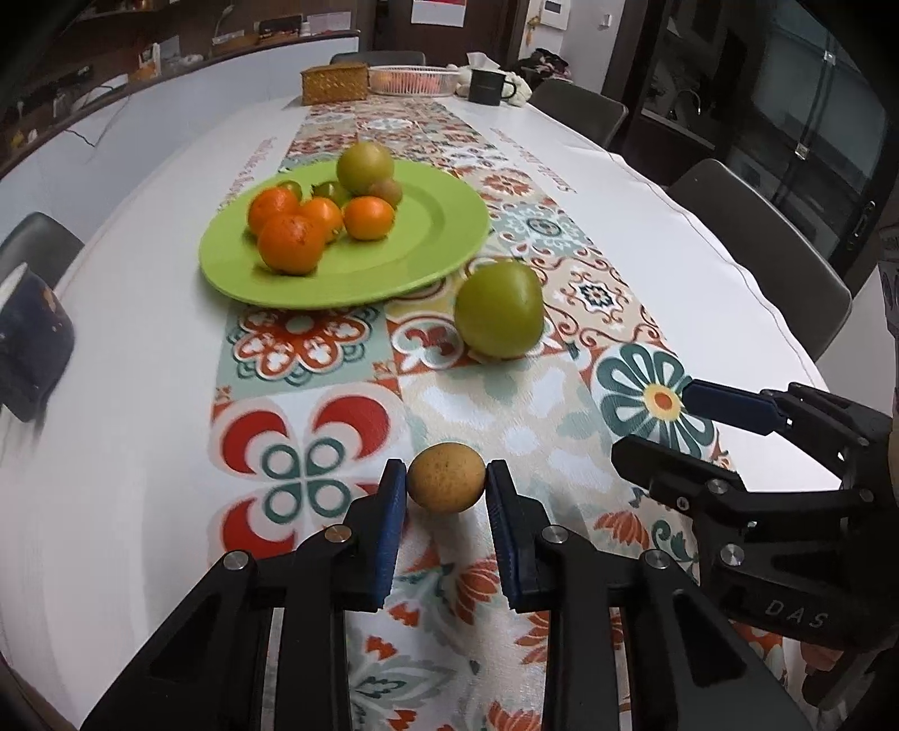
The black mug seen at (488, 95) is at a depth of 620mm.
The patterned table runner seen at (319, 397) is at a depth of 158mm.
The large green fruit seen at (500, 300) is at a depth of 149mm.
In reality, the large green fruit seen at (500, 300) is 41mm wide.
